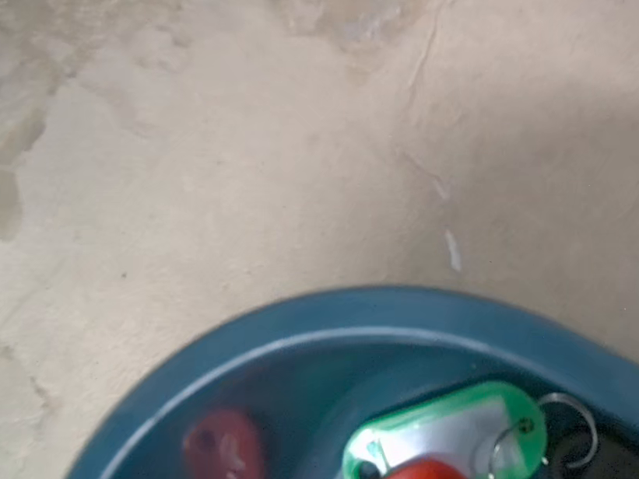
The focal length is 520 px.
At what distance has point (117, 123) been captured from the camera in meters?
0.17

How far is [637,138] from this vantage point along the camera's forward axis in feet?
0.36

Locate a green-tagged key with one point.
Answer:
(442,434)

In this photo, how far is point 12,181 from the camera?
0.582 ft

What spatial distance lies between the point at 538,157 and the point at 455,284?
34 millimetres

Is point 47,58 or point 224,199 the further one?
point 47,58

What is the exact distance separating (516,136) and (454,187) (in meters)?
0.02

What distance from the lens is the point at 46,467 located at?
16.4 cm

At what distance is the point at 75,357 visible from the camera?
0.16 meters

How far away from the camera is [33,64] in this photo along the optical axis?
17.8 cm

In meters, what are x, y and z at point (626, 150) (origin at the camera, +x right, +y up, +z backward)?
(0.070, 0.020, -0.109)

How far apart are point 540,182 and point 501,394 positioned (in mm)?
47

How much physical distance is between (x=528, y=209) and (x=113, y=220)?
0.367 feet

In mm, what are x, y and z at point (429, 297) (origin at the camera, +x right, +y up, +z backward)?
(13, -6, -59)

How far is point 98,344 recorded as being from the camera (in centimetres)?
16.1

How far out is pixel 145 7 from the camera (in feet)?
0.54

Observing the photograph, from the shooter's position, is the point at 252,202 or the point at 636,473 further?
the point at 252,202

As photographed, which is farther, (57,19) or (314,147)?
(57,19)
